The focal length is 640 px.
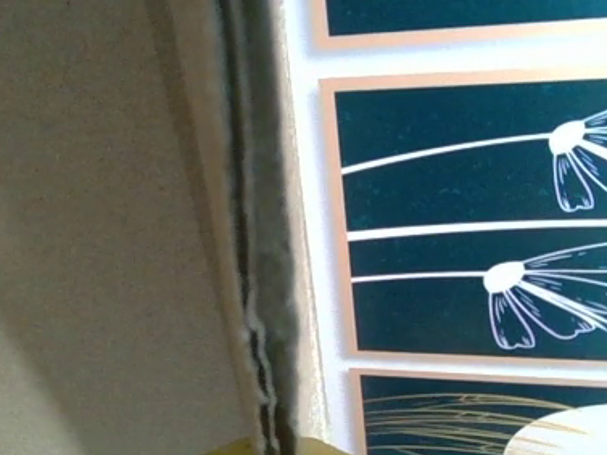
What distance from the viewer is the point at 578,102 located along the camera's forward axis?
45.4 centimetres

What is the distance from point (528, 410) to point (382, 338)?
7.63 inches

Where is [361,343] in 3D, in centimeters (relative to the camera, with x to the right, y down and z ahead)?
(5.9, 12.0, 66.2)

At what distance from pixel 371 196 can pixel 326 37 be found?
0.14 metres

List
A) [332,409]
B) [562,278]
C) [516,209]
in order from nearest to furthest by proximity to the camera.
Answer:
[516,209]
[562,278]
[332,409]

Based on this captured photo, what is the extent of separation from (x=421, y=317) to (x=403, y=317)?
0.02 meters

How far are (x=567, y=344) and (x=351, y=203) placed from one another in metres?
0.26

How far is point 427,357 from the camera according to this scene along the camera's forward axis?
66.5 centimetres

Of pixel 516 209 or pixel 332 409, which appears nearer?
pixel 516 209

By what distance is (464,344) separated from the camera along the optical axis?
643mm

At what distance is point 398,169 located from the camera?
1.672 feet

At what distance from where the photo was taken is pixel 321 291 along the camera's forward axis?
61.4 cm

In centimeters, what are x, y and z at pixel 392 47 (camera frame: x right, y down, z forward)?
(6.0, -12.3, 44.1)

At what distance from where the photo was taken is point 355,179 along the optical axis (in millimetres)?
520

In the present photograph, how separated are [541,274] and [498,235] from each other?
6.1cm

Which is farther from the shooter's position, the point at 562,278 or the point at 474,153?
the point at 562,278

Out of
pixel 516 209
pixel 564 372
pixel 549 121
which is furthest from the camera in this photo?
pixel 564 372

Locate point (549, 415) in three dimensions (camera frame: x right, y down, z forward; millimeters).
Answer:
(266, 204, 703)

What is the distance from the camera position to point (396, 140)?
1.612 ft

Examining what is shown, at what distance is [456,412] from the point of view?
72.3cm

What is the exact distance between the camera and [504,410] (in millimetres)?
710

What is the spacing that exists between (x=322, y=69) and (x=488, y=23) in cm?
11.3

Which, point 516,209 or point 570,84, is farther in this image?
point 516,209
